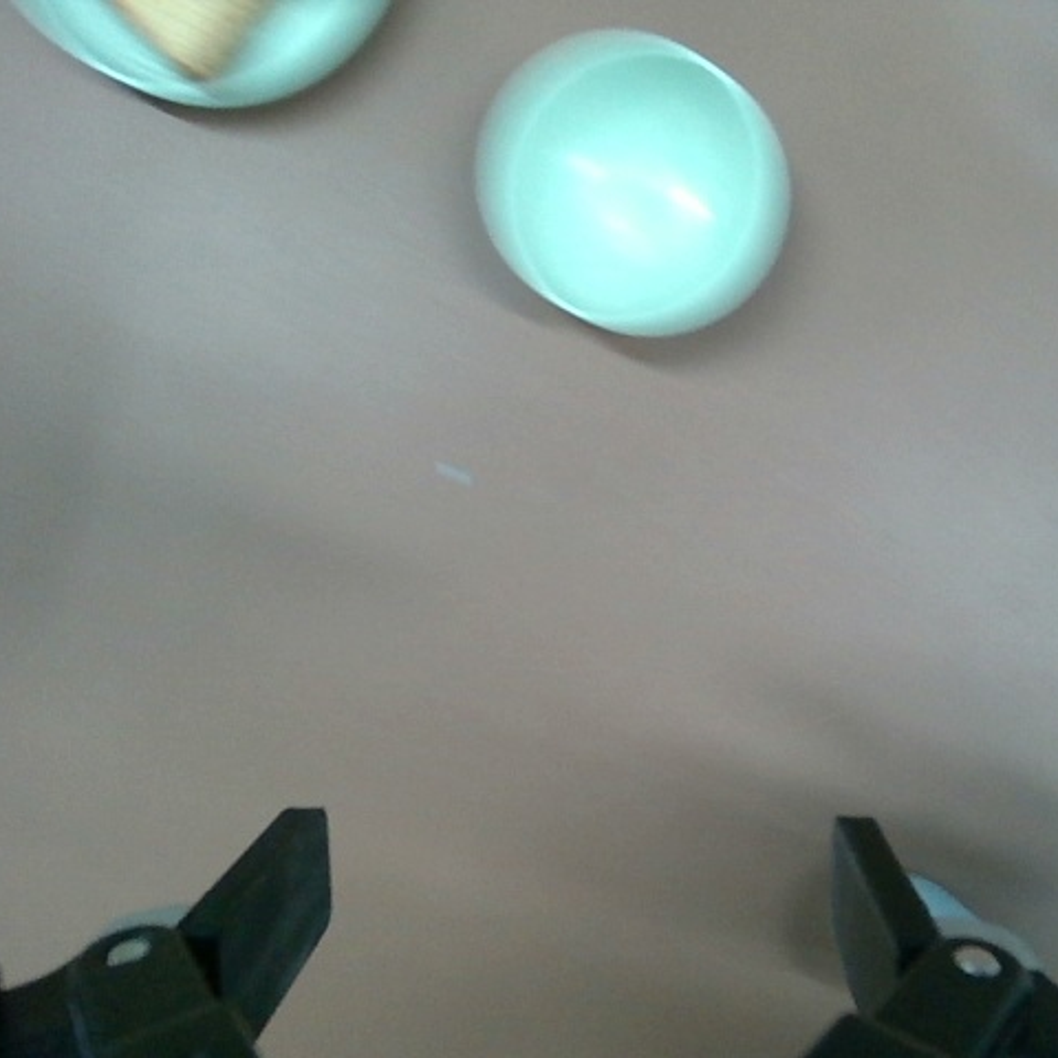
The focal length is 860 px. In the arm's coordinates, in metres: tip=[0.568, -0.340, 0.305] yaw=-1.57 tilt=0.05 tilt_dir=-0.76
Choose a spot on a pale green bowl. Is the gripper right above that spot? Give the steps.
Pale green bowl: pixel (631, 166)
Going straight down, the gripper lands at: (600, 619)
Gap right in the picture ≈ 0.021 m
Gap up in the picture ≈ 0.242 m
Picture right, in the arm's axes = (cos(yaw), sin(yaw)) = (cos(-1.57), sin(-1.57)) = (0.001, -1.000)
Picture up, in the arm's axes = (-sin(yaw), cos(yaw)) = (1.000, 0.001)
Move = gap right * picture right + gap up * picture up = 0.021 * (0.001, -1.000) + 0.242 * (1.000, 0.001) = (0.242, -0.021) m
Goal = tip + move = (0.568, -0.340) + (0.242, -0.021) = (0.810, -0.361) m
Distance to move = sqrt(0.242^2 + (-0.021)^2) = 0.243 m
Lined up (within 0.02 m)? 0.243 >= 0.02, so no
